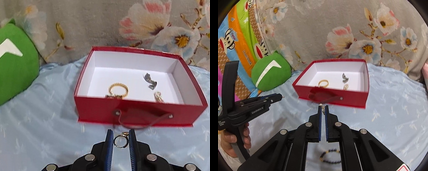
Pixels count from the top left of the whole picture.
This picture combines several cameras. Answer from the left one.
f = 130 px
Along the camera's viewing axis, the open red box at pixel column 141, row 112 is 273 millimetres out.
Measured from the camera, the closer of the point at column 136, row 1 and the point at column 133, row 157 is the point at column 133, row 157.
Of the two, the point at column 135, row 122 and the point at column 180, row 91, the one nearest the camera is the point at column 135, row 122.
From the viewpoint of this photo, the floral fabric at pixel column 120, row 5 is 367 millimetres away.
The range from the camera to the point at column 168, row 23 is 397 millimetres.
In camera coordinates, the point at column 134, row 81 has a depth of 435 millimetres.
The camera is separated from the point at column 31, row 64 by 434 millimetres.
